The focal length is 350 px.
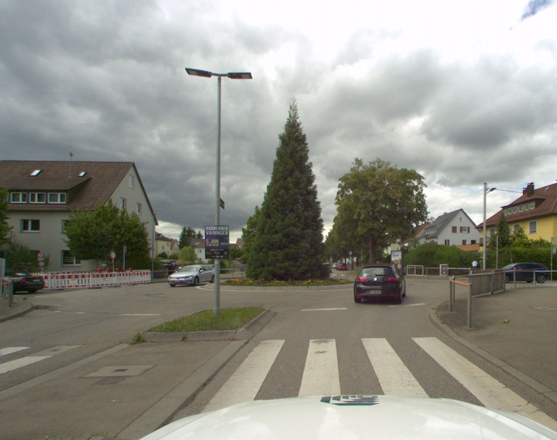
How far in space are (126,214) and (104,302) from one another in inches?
894

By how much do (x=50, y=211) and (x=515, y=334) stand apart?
1657 inches

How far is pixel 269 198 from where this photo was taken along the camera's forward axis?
949 inches

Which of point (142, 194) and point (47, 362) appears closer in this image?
point (47, 362)

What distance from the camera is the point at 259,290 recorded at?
19.3 m

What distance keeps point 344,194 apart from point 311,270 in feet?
90.0

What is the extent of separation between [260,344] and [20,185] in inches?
1664

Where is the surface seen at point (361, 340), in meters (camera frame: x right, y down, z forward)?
(1.60, 2.27, 6.34)

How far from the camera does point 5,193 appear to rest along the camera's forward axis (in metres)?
34.3

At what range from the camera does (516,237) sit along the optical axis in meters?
32.2

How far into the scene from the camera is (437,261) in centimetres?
3289

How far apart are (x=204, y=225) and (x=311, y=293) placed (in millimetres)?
8666

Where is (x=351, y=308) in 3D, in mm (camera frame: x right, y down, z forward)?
(2337, 2763, 10662)

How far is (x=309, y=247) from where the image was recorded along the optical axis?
22362 millimetres

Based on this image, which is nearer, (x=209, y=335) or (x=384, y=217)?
(x=209, y=335)

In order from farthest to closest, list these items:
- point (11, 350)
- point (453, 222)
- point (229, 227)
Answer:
point (453, 222)
point (229, 227)
point (11, 350)

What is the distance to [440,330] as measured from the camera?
686cm

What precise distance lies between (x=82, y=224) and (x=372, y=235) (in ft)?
104

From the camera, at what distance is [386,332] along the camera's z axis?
7.03m

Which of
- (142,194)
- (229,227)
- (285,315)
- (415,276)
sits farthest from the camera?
(142,194)

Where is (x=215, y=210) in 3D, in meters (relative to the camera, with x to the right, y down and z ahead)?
(-1.50, -0.22, 9.54)

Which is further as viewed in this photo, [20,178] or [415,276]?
[20,178]

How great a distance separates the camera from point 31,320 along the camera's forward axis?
11.7 meters
